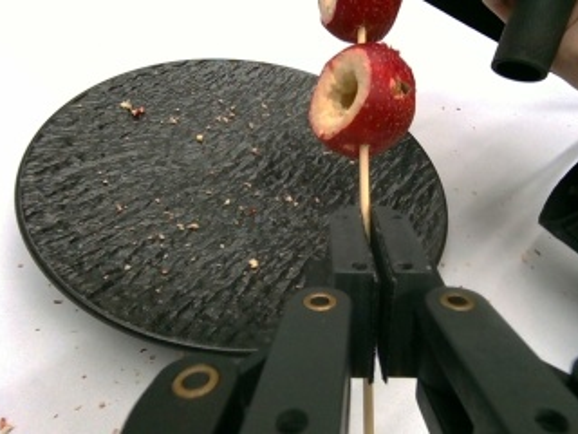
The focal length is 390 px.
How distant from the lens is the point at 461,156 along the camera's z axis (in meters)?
0.280

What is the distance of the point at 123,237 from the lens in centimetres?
17.5

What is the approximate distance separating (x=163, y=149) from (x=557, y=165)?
0.950 feet

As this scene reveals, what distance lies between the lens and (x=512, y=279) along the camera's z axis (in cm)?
20.7

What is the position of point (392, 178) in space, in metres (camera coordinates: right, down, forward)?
(0.061, -0.023, 0.226)

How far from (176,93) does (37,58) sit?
109mm

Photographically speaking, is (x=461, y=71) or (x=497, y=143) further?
(x=461, y=71)

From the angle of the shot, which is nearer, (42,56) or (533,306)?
(533,306)

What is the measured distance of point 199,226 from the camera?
0.625ft

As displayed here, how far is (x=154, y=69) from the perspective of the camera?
252 mm

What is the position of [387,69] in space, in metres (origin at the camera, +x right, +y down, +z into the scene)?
(0.022, -0.033, 0.086)

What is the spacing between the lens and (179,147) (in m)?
0.225

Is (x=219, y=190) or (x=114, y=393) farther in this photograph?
(x=219, y=190)

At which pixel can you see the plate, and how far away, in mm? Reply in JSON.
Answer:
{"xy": [167, 201], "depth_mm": 197}

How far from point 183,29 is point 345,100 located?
0.967 feet

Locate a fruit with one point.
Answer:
(362, 100)

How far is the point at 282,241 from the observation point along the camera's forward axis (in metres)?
0.192

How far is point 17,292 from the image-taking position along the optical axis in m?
0.169
